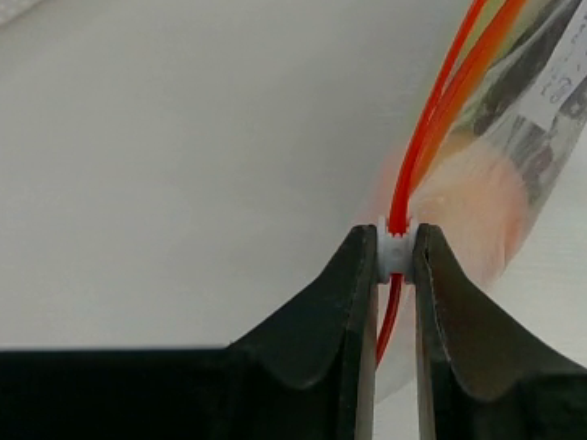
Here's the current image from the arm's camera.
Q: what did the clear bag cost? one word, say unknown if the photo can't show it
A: Unknown
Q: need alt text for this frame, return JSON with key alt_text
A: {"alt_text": "Two dark gripper fingers holding a small white slider on the red seal of a clear bag, above a pale surface"}
Q: As seen in the photo, which lies farther from the camera: pixel (x=233, y=62) or the white slider located at (x=396, y=251)?
A: Pixel (x=233, y=62).
Q: Is distance camera to pixel (x=232, y=309) smaller than 300 millimetres? True or false?
A: False.
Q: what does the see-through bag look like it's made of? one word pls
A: Plastic
